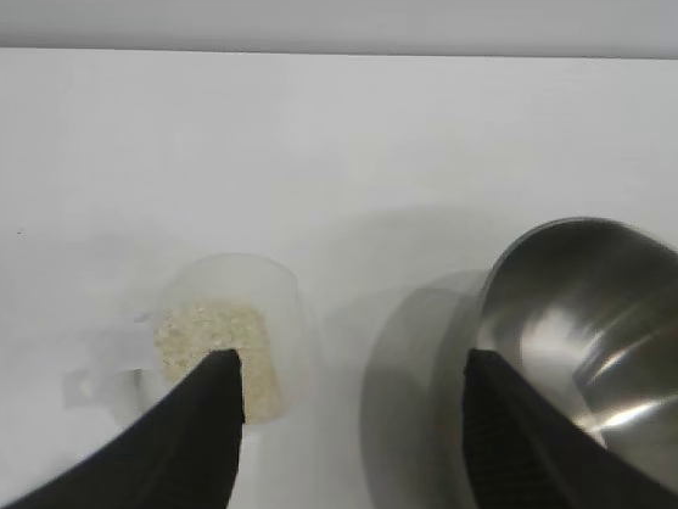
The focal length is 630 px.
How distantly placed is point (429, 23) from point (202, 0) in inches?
7.22

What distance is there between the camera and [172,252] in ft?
1.125

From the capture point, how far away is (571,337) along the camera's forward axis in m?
0.388

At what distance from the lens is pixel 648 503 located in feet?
0.237

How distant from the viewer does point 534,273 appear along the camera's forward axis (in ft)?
1.206

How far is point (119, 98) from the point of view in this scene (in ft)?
1.242

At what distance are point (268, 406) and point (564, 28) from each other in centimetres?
43.4

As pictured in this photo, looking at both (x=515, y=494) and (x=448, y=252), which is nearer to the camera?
(x=515, y=494)

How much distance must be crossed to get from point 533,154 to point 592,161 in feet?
0.188

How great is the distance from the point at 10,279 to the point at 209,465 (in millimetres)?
246

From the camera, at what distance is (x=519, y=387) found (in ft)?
0.339

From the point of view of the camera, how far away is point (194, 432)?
91 millimetres

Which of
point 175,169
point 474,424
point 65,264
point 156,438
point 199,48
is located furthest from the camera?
point 199,48

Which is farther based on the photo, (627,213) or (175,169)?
(627,213)

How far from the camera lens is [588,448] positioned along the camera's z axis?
0.282 ft

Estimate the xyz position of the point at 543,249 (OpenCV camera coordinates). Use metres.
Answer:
(0.115, -0.003, 0.349)

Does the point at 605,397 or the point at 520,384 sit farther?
the point at 605,397

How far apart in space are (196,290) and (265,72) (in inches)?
7.22

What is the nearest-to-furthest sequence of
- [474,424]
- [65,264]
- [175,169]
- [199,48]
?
[474,424]
[65,264]
[175,169]
[199,48]

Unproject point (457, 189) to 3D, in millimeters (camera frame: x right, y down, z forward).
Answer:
(86, -47, 453)

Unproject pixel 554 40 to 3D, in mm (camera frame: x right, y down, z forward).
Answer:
(196, -194, 567)

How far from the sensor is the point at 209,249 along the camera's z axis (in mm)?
353

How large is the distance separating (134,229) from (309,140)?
13.7 centimetres
